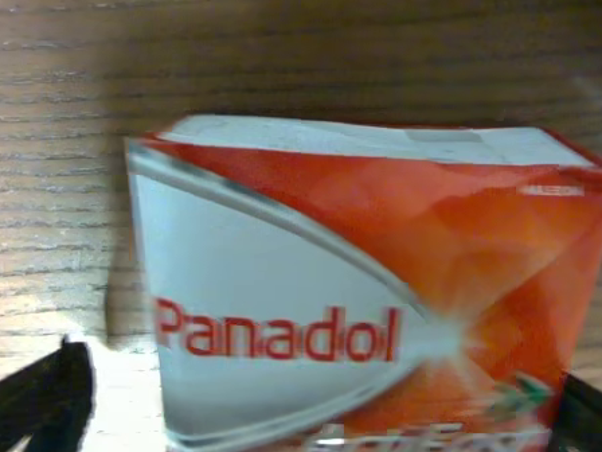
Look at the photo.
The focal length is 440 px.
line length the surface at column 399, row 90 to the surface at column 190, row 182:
0.050 metres
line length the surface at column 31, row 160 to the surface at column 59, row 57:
0.023 metres
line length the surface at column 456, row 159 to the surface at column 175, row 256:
0.043 metres
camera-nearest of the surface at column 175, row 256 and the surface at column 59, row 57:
the surface at column 175, row 256
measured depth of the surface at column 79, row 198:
0.094 metres
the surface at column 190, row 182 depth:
0.059 metres
